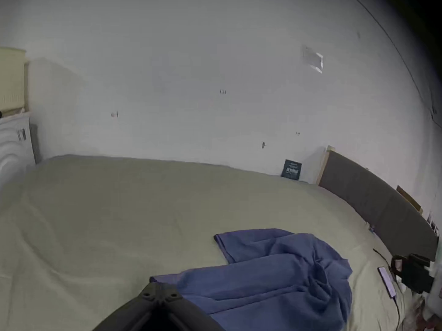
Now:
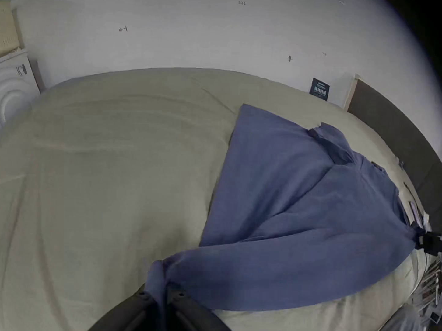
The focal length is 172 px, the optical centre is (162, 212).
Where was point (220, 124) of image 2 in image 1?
[170, 259]
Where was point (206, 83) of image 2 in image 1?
[176, 191]
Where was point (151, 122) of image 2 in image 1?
[114, 254]
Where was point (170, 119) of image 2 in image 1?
[130, 252]
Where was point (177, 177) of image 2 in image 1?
hidden
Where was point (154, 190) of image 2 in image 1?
hidden
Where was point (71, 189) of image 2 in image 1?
[51, 311]
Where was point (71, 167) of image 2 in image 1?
[50, 289]
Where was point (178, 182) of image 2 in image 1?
hidden
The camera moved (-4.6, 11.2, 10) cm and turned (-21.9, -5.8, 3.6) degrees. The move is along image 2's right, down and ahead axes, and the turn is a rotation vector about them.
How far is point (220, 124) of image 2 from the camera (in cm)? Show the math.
Match in image 1: (170, 259)
Lens distortion: too large to triangulate
Depth by eye: about 26.8 cm
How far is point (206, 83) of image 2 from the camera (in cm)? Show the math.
Match in image 1: (176, 191)
Lens distortion: too large to triangulate
Depth by eye: about 44.9 cm
